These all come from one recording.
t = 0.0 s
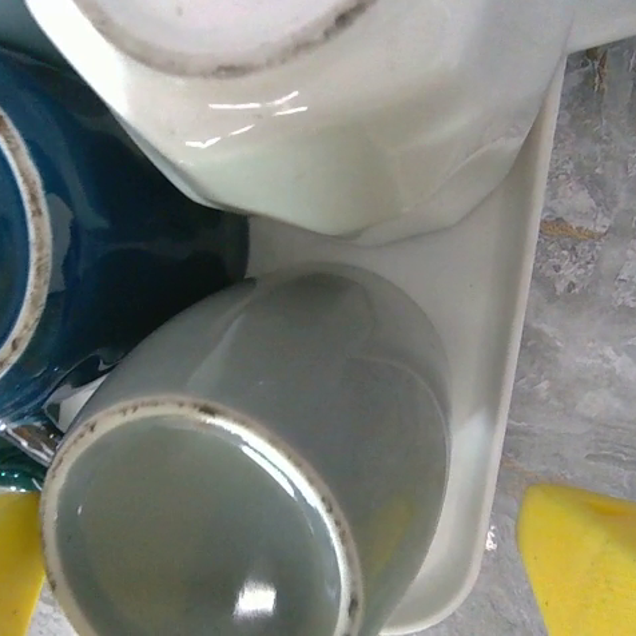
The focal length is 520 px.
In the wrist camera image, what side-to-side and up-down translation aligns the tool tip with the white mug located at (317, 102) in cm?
Right 0 centimetres and up 7 centimetres
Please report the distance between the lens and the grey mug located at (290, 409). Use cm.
~8 centimetres
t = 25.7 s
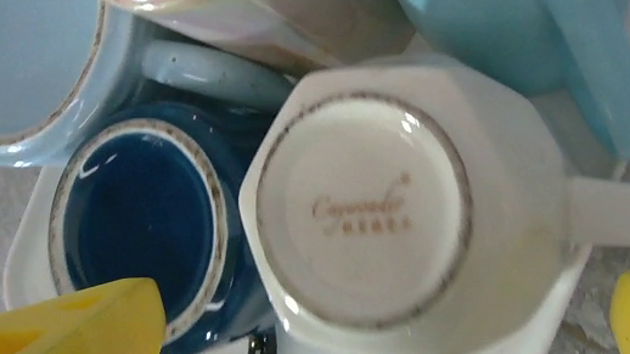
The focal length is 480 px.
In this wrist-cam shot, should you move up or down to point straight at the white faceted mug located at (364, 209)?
Up
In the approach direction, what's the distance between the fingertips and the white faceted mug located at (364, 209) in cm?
~1 centimetre
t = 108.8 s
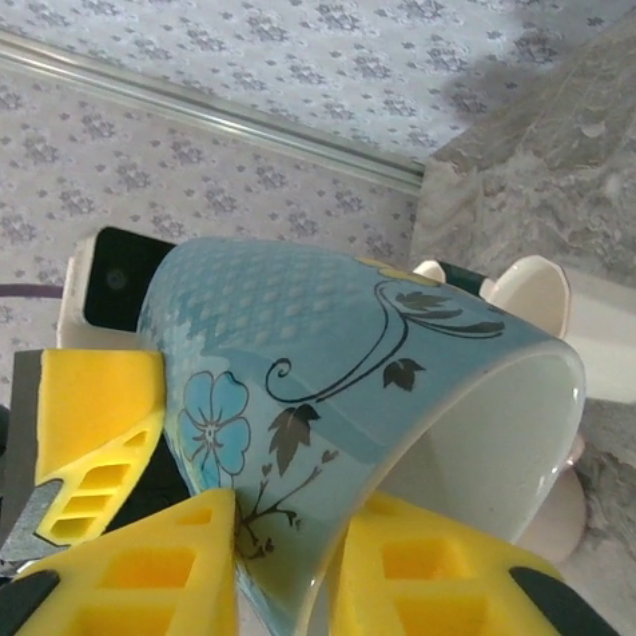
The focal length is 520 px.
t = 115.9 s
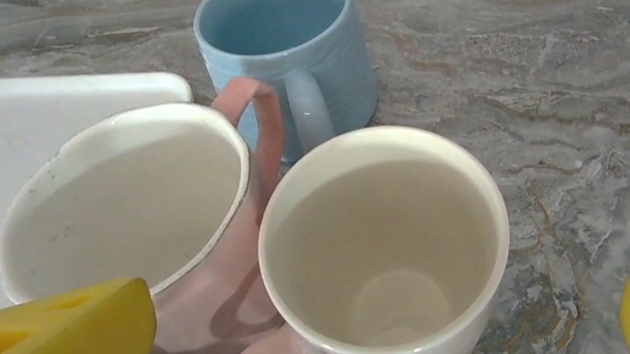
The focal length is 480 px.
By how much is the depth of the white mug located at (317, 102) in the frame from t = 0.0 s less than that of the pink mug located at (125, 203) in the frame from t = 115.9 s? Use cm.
14 centimetres
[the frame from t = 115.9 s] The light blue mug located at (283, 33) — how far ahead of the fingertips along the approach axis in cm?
~25 centimetres
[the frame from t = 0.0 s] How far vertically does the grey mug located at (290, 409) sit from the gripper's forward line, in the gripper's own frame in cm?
Up 3 centimetres
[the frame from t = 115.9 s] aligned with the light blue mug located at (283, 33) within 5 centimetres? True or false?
False
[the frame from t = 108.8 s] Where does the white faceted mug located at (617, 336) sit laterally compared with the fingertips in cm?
Right 20 centimetres
